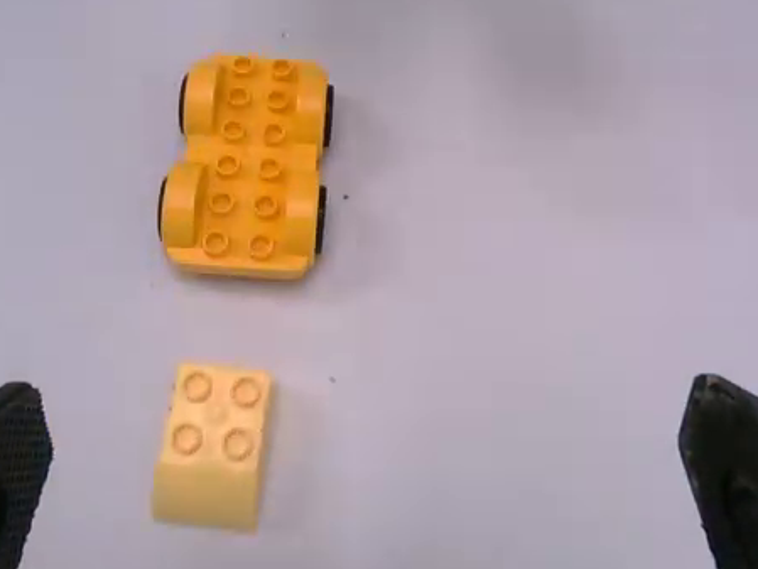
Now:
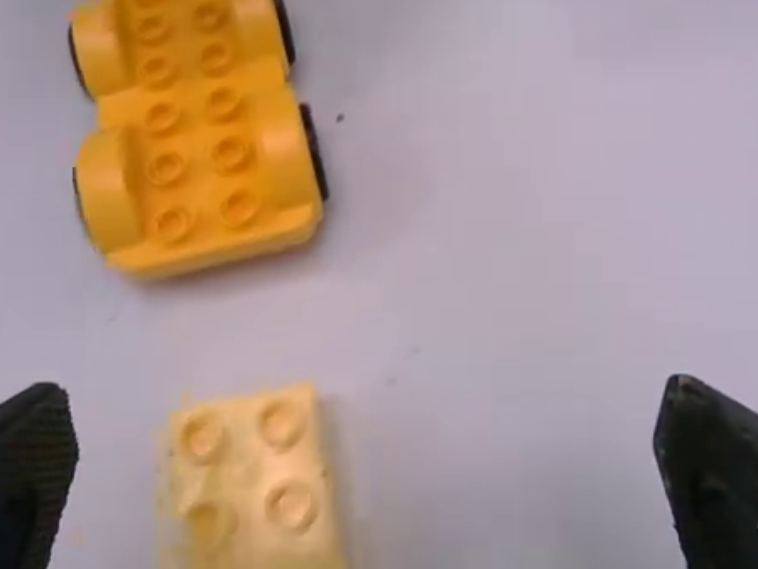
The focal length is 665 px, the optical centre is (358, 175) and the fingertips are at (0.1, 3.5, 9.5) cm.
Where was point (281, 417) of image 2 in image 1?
[246, 388]
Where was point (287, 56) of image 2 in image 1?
[323, 144]
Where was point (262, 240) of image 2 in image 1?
[270, 270]
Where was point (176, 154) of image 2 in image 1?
[231, 194]
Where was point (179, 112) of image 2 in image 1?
[240, 165]
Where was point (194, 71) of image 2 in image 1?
[258, 139]
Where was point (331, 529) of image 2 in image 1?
[256, 463]
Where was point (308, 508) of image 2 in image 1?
[247, 447]
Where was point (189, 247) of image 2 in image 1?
[222, 261]
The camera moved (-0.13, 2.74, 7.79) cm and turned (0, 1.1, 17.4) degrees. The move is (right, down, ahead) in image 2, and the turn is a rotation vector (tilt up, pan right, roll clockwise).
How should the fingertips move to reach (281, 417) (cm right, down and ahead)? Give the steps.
In image 1: (246, 388)
Lens distortion: small, but there's too little parallax to triangulate reliably
Depth by eye ≈ 14.2 cm
Right of the camera = (x − centre x) × depth ÷ focal length = (281 − 358) × 14.2 ÷ 665 = -1.6 cm
Down from the camera = (y − centre y) × depth ÷ focal length = (417 − 175) × 14.2 ÷ 665 = 5.2 cm
From the fingertips = (right, down, depth) − fingertips = (-1.6, 5.2, 14.2) − (0.1, 3.5, 9.5) = (-1.7, 1.7, 4.7) cm
Between the fingers? no
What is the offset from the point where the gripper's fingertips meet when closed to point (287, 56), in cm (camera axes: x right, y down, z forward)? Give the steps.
In image 1: (323, 144)
Lens distortion: small
Corrected for the turn = (323, 144) rotated by (0, -1.1, -17.4) degrees = (303, 158)
Disparity in y = 158 − 56 = 102 px
Pixels from centre = 158 − 175 = -17 px
Depth = (focal length × move down − pixels from centre × move ahead) ÷ disparity = (665 × 2.74 − (-17) × 7.79) ÷ 102 = (1822.1 − (-132.43)) ÷ 102 = 1954.53 ÷ 102 = 19.2 cm
Right of the camera = (x − centre x) × depth ÷ focal length = (287 − 358) × 19.2 ÷ 665 = -2.0 cm
Down from the camera = (y − centre y) × depth ÷ focal length = (56 − 175) × 19.2 ÷ 665 = -3.4 cm
From the fingertips = (right, down, depth) − fingertips = (-2.0, -3.4, 19.2) − (0.1, 3.5, 9.5) = (-2.1, -6.9, 9.7) cm
Between the fingers? no
